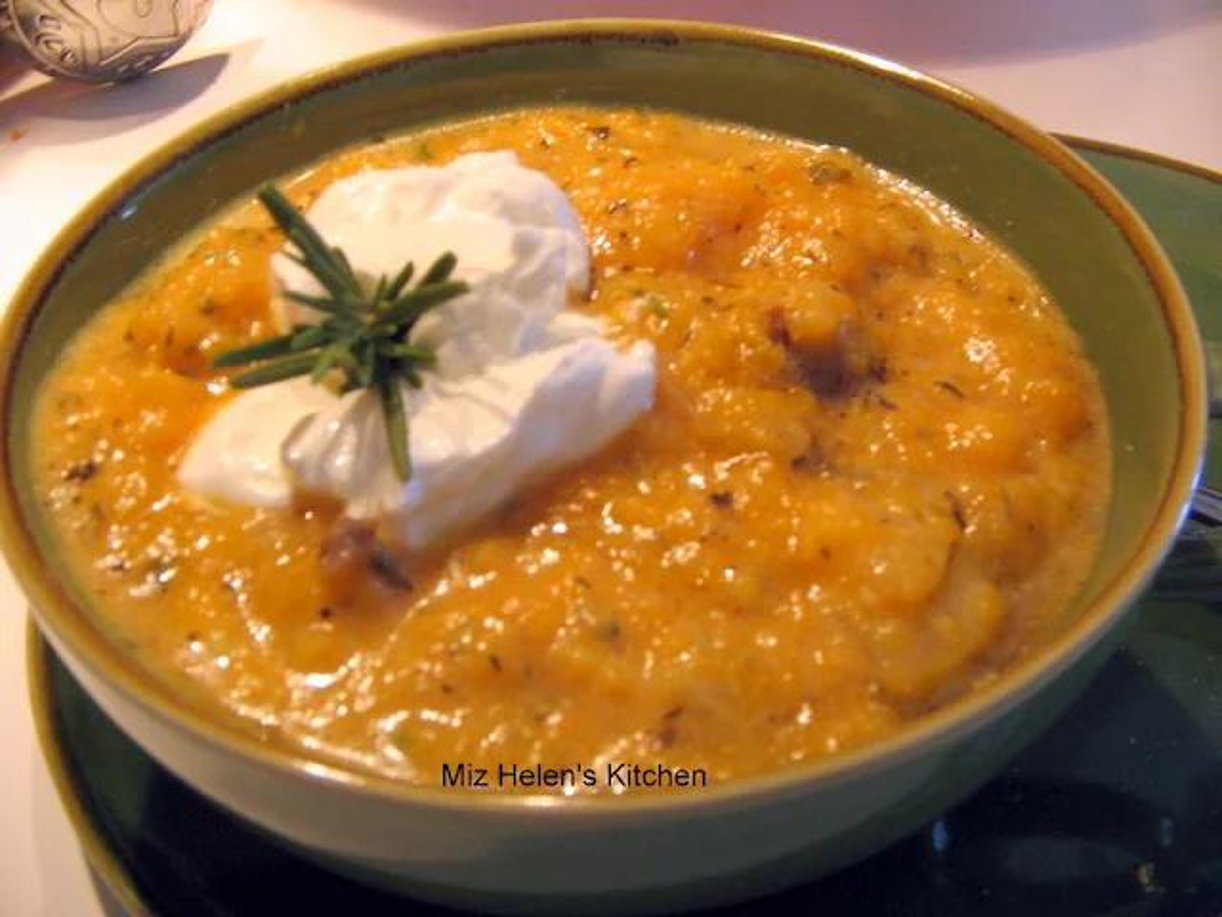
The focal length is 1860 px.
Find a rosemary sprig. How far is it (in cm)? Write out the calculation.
Position in the image: (350, 327)
Opposite edges: (258, 197), (419, 384)
Size in pixels = √((419 - 258)² + (384 - 197)²) = 247 px
Physical size ≈ 3.1 cm
Distance = focal length · physical size / size in pixels = 1860 · 3.1 / 247 = 23.3 cm
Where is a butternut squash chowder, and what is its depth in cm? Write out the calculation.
Position in the image: (653, 551)
Opposite edges: (65, 551), (1104, 428)
Size in pixels = √((1104 - 65)² + (551 - 428)²) = 1046 px
Physical size ≈ 13.6 cm
Distance = focal length · physical size / size in pixels = 1860 · 13.6 / 1046 = 24.2 cm
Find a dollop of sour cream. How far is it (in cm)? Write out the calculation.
Position in the image: (480, 342)
Opposite edges: (247, 503), (583, 243)
Size in pixels = √((583 - 247)² + (503 - 243)²) = 425 px
Physical size ≈ 5.5 cm
Distance = focal length · physical size / size in pixels = 1860 · 5.5 / 425 = 24.1 cm
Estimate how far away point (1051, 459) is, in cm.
25.7
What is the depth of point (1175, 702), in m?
0.248
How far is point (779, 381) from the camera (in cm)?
25.7
